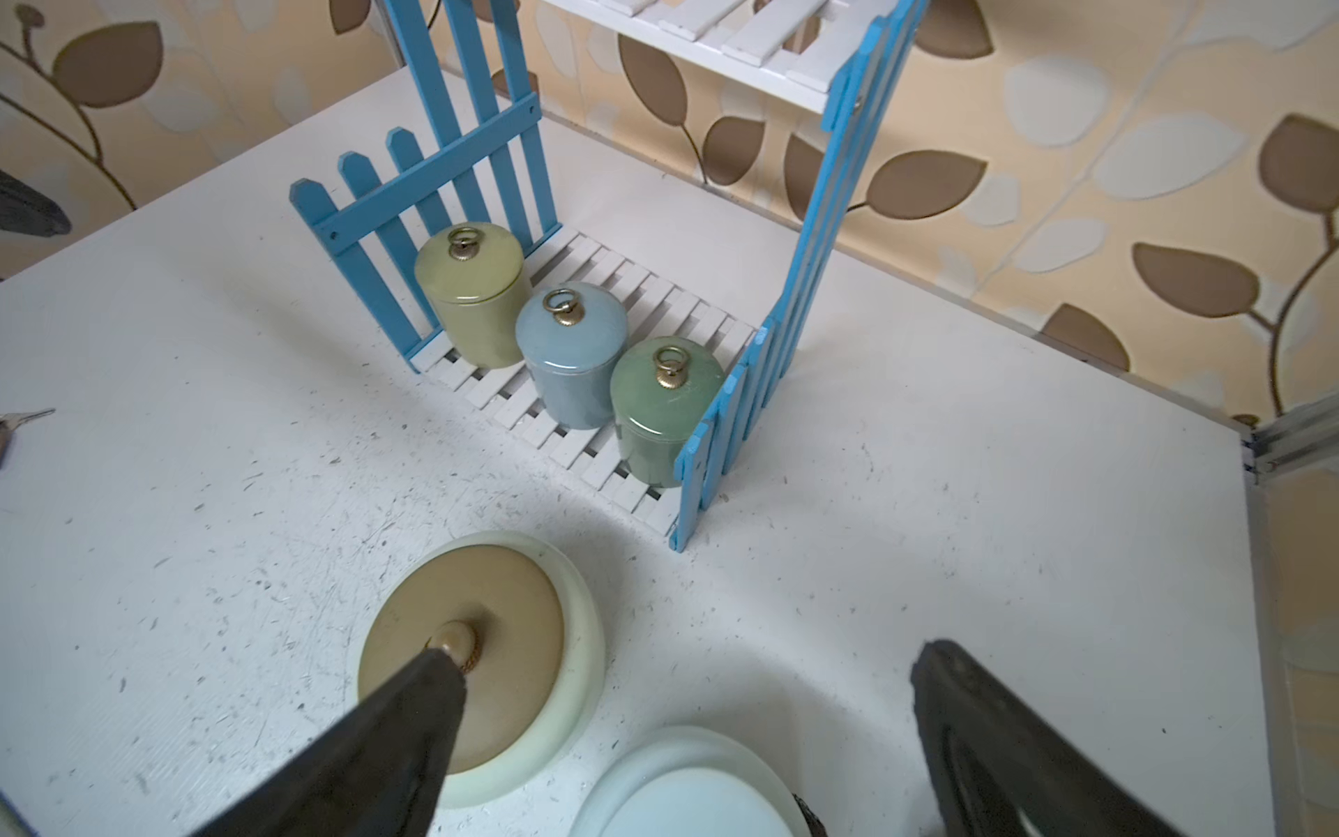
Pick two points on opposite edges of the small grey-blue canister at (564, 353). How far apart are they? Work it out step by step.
Real span: about 6.7 cm
Opposite edges: (519, 345), (615, 362)
Span in pixels = sqrt((615 - 519)^2 + (362 - 345)^2) = 97 px
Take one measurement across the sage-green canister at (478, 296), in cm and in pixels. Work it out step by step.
Real span: about 6.9 cm
Opposite edges: (439, 318), (520, 275)
Span in pixels = sqrt((520 - 439)^2 + (318 - 275)^2) = 92 px
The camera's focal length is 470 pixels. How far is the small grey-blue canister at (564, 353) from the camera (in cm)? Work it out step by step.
Depth = focal length * real span / span in pixels = 470 * 6.7 / 97 = 32.5 cm
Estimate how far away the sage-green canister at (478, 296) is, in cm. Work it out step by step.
Depth = focal length * real span / span in pixels = 470 * 6.9 / 92 = 35.2 cm
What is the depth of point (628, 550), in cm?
36.9
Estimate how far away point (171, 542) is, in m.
0.348
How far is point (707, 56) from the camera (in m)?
0.208
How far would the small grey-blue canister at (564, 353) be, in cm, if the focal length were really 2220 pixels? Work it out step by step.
Depth = focal length * real span / span in pixels = 2220 * 6.7 / 97 = 153.3 cm
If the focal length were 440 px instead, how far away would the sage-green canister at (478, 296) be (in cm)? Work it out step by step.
Depth = focal length * real span / span in pixels = 440 * 6.9 / 92 = 33.0 cm
